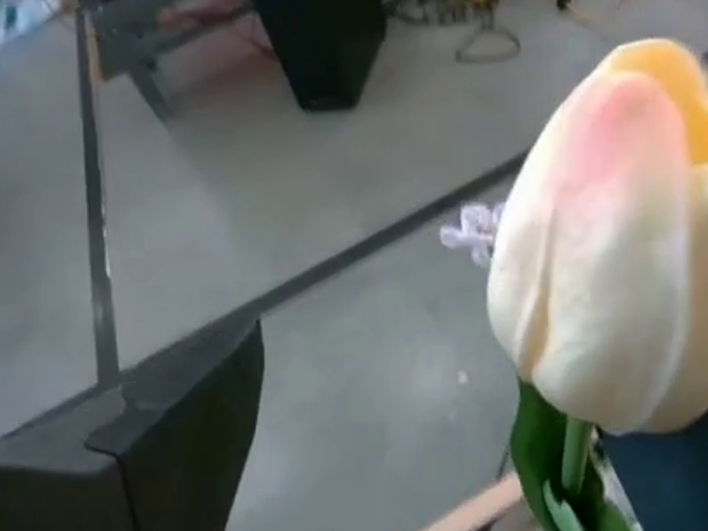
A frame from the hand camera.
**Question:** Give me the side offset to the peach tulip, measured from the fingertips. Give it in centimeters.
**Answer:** right by 1.9 cm

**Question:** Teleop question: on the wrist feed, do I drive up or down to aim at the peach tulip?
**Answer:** up

